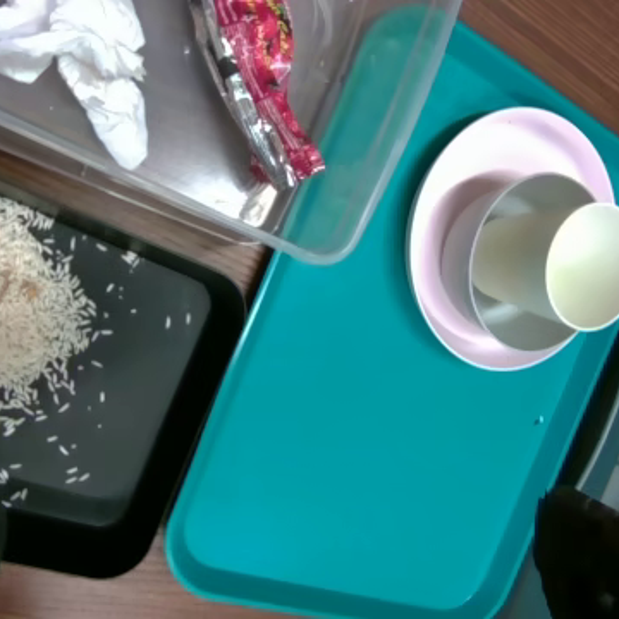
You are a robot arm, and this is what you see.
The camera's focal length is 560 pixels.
Q1. Where does the tissue at <85, 33> lie vertically with respect to the gripper's line of approach, according to the wrist camera?
A1. up: 7.4cm

Q2. depth from camera for the tissue at <85, 33>
A2. approximately 24.5cm

Q3. fingertips to the cup at <557, 251>, forward component along the gripper's axis only?
A3. approximately 23.0cm

Q4. Operator question: is the tissue at <85, 33> to the gripper's left in this view? Reply YES or NO.
A4. YES

Q5. Relative to where the hand is now, is the cup at <557, 251> left or right?
A5. right

